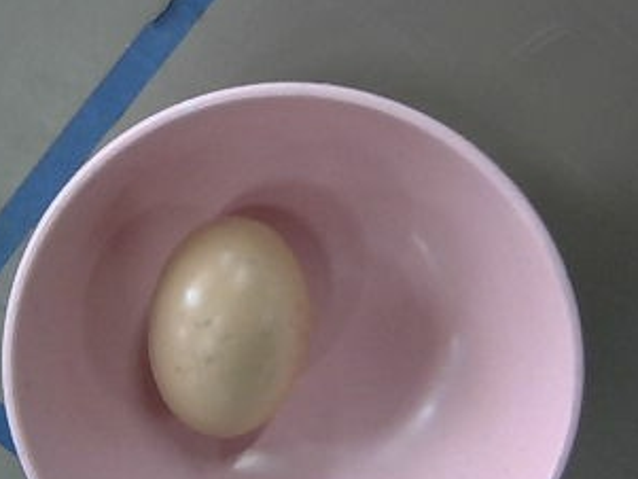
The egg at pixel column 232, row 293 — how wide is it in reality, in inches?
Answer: 1.7
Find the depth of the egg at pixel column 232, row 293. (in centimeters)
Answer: 25.7
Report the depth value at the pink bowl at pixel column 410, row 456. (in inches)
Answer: 10.5
